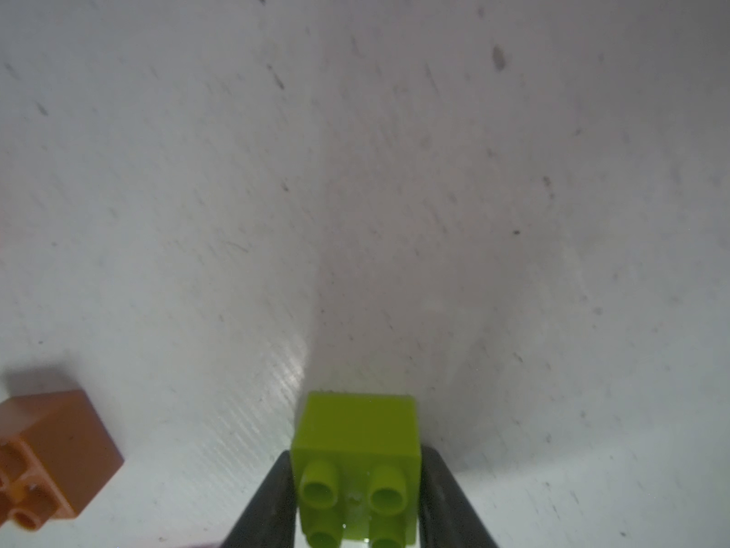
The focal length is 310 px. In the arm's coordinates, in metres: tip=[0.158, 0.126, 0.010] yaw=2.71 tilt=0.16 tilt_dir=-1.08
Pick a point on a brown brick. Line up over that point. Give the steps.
Brown brick: at (36, 456)
Where the gripper would land: (348, 460)
Gap right in the picture ≈ -0.085 m
Gap up in the picture ≈ 0.009 m
Picture right, in the arm's axes = (cos(yaw), sin(yaw)) = (cos(2.71), sin(2.71)) = (-0.908, 0.418)
Picture up, in the arm's axes = (-sin(yaw), cos(yaw)) = (-0.418, -0.908)
Move = gap right * picture right + gap up * picture up = -0.085 * (-0.908, 0.418) + 0.009 * (-0.418, -0.908) = (0.073, -0.044) m
New position = tip + move = (0.158, 0.126) + (0.073, -0.044) = (0.231, 0.082) m
Distance to move = sqrt(0.073^2 + (-0.044)^2) = 0.085 m
Lined up to begin with (within 0.02 m)? 0.085 >= 0.02, so no
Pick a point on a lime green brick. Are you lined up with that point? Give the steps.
Lime green brick: at (354, 427)
Where the gripper would land: (348, 460)
Gap right in the picture ≈ 0.002 m
Gap up in the picture ≈ 0.023 m
Picture right, in the arm's axes = (cos(yaw), sin(yaw)) = (cos(2.71), sin(2.71)) = (-0.908, 0.418)
Picture up, in the arm's axes = (-sin(yaw), cos(yaw)) = (-0.418, -0.908)
Move = gap right * picture right + gap up * picture up = 0.002 * (-0.908, 0.418) + 0.023 * (-0.418, -0.908) = (-0.011, -0.020) m
New position = tip + move = (0.158, 0.126) + (-0.011, -0.020) = (0.147, 0.106) m
Distance to move = sqrt((-0.011)^2 + (-0.020)^2) = 0.023 m
Lined up (within 0.02 m)? 0.023 >= 0.02, so no
